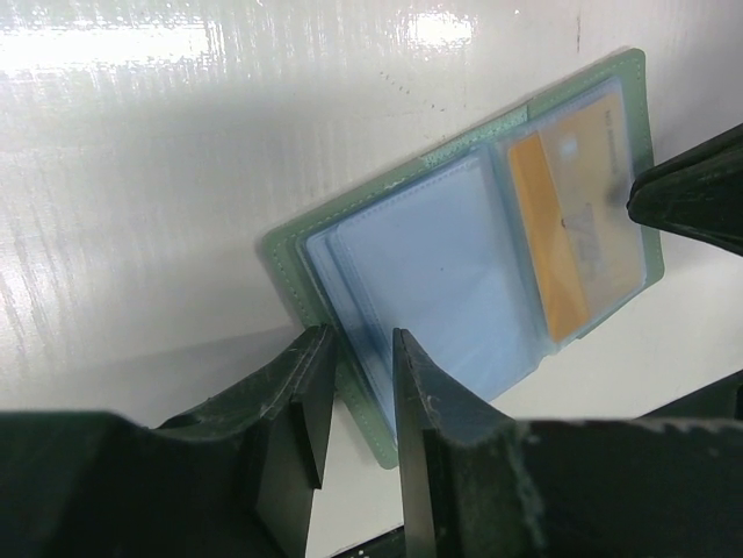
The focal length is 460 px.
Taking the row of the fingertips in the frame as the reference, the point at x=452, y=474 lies below it.
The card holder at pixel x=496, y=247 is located 0.06 meters from the end effector's fingertips.
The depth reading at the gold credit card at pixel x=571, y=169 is 0.17 meters.
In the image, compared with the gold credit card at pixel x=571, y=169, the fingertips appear lower.
